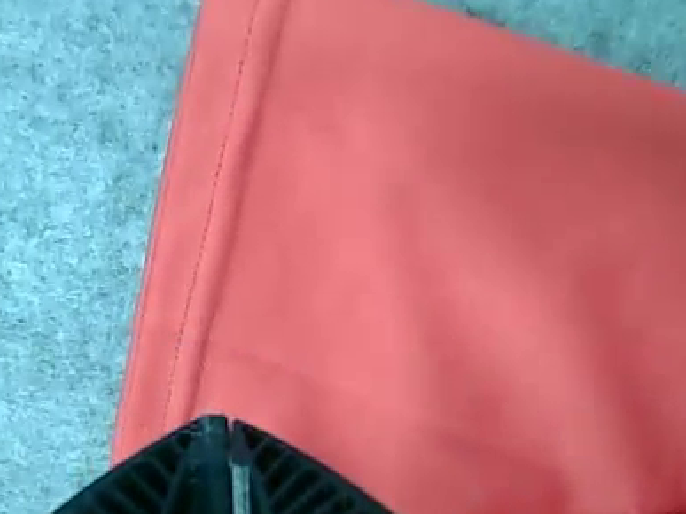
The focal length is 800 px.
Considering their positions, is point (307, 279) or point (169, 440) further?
point (307, 279)

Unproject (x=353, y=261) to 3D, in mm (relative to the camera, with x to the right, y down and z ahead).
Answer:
(3, 1, 214)

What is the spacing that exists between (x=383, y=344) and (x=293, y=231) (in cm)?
4.0

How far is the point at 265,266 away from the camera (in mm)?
212

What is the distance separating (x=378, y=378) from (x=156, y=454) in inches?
4.39

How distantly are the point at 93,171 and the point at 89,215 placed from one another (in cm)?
1.2

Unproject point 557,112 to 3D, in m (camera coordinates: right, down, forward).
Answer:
(0.052, -0.035, 0.207)

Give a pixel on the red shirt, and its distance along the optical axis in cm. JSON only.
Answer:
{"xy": [495, 337], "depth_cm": 21.7}

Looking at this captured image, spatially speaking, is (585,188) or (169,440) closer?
(169,440)

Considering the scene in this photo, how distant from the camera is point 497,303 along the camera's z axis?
21.7 cm

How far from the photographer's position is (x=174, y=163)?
202 mm

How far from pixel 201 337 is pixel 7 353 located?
5.3 cm

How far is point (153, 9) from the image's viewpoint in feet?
0.630

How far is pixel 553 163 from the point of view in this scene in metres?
0.211

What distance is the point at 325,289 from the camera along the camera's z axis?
0.706 feet

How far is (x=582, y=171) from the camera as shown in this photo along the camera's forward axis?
0.212 m

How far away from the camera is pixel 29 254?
205mm
